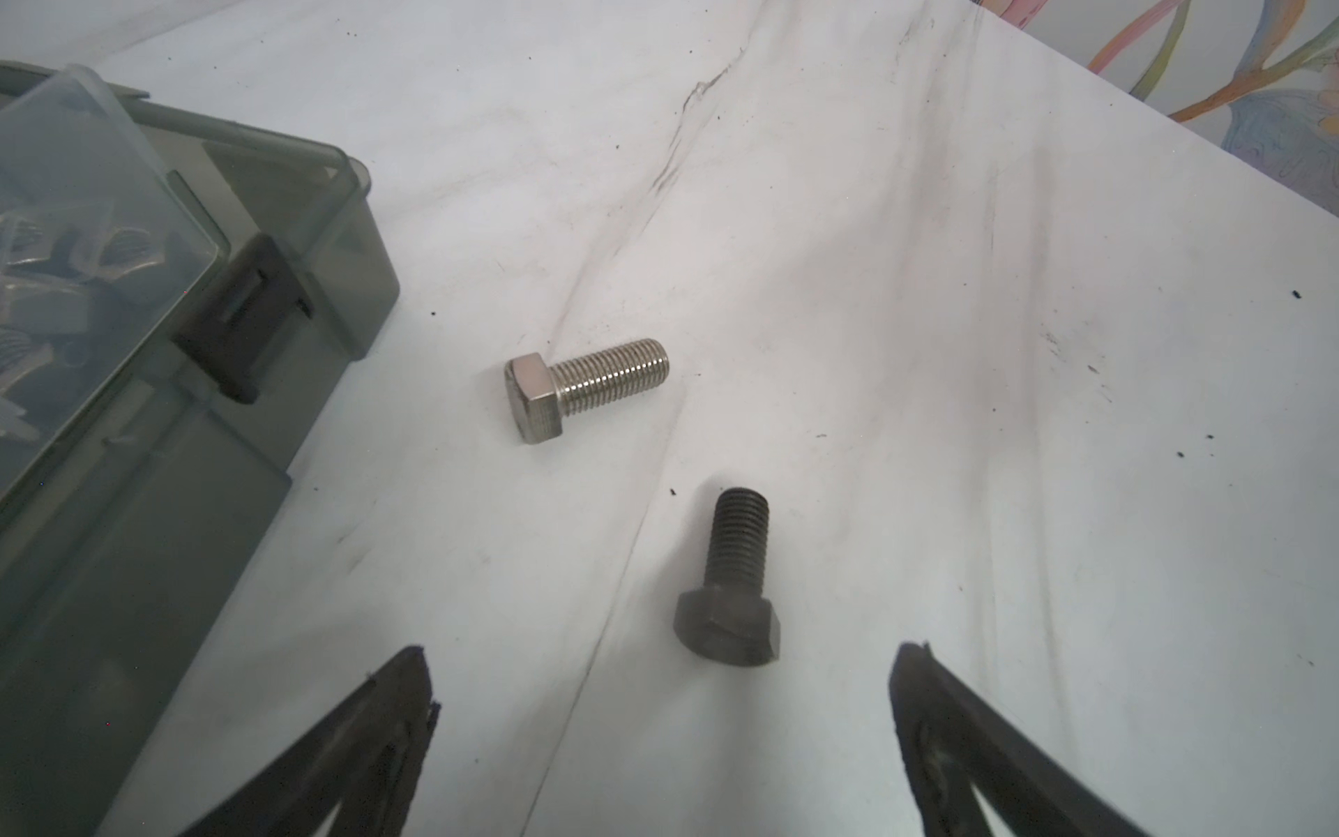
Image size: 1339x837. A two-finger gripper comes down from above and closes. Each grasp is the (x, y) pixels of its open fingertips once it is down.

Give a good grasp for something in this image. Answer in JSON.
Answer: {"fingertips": [[574, 345], [616, 440]]}

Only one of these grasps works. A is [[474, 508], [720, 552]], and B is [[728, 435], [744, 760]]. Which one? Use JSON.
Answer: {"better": "B", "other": "finger_hits_object"}

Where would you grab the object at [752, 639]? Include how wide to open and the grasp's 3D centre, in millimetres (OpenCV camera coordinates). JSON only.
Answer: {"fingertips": [[635, 560], [800, 581]], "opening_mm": 47, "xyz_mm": [15, 43, 130]}

